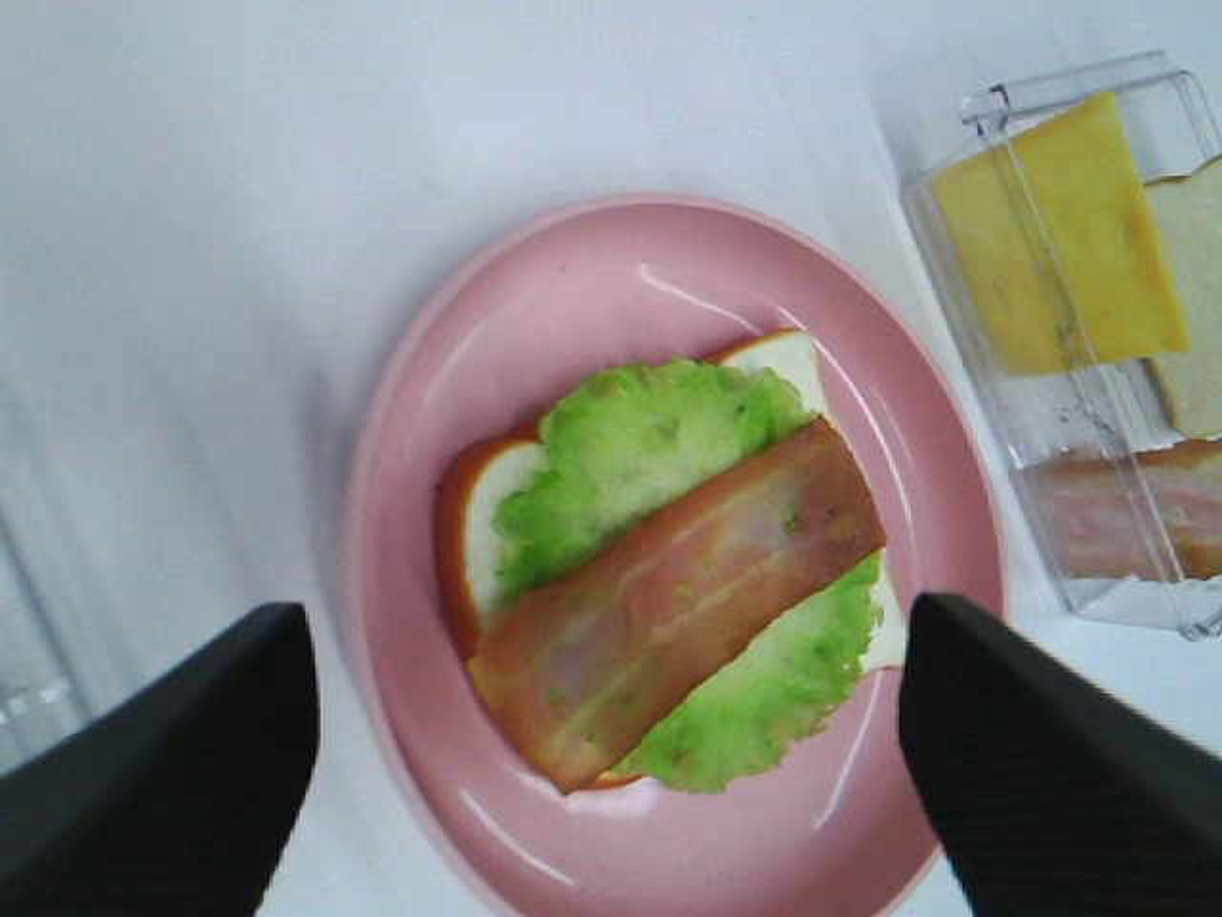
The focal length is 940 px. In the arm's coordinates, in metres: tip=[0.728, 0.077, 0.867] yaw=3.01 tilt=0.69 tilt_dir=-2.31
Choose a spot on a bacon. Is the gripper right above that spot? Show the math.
Bacon: at (600, 650)
Where the gripper would land: (386, 630)
Offset right in the image ≈ 0.050 m
Offset up in the image ≈ -0.005 m
Image right, in the arm's axes = (cos(yaw), sin(yaw)) = (cos(3.01), sin(3.01)) = (-0.991, 0.131)
Image up, in the arm's axes = (-sin(yaw), cos(yaw)) = (-0.131, -0.991)
Move = offset right × image right + offset up × image up = 0.050 × (-0.991, 0.131) + (-0.005) × (-0.131, -0.991) = (-0.049, 0.012) m
New position = tip + move = (0.728, 0.077) + (-0.049, 0.012) = (0.679, 0.089) m
Length of the move = √((-0.049)² + 0.012²) = 0.050 m
Lined up (within 0.02 m)? 0.050 ≥ 0.02, so no
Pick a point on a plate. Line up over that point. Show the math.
Plate: at (608, 281)
Where the gripper would land: (386, 630)
Offset right in the image ≈ 0.064 m
Offset up in the image ≈ 0.099 m
Image right, in the arm's axes = (cos(yaw), sin(yaw)) = (cos(3.01), sin(3.01)) = (-0.991, 0.131)
Image up, in the arm's axes = (-sin(yaw), cos(yaw)) = (-0.131, -0.991)
Move = offset right × image right + offset up × image up = 0.064 × (-0.991, 0.131) + 0.099 × (-0.131, -0.991) = (-0.076, -0.090) m
New position = tip + move = (0.728, 0.077) + (-0.076, -0.090) = (0.652, -0.013) m
Length of the move = √((-0.076)² + (-0.090)²) = 0.118 m
Lined up before moving (within 0.02 m)? 0.118 ≥ 0.02, so no
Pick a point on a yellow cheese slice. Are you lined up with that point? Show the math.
Yellow cheese slice: at (1079, 170)
Where the gripper would land: (386, 630)
Offset right in the image ≈ 0.199 m
Offset up in the image ≈ 0.140 m
Image right, in the arm's axes = (cos(yaw), sin(yaw)) = (cos(3.01), sin(3.01)) = (-0.991, 0.131)
Image up, in the arm's axes = (-sin(yaw), cos(yaw)) = (-0.131, -0.991)
Move = offset right × image right + offset up × image up = 0.199 × (-0.991, 0.131) + 0.140 × (-0.131, -0.991) = (-0.216, -0.113) m
New position = tip + move = (0.728, 0.077) + (-0.216, -0.113) = (0.512, -0.036) m
Length of the move = √((-0.216)² + (-0.113)²) = 0.244 m
Lined up (within 0.02 m)? 0.244 ≥ 0.02, so no
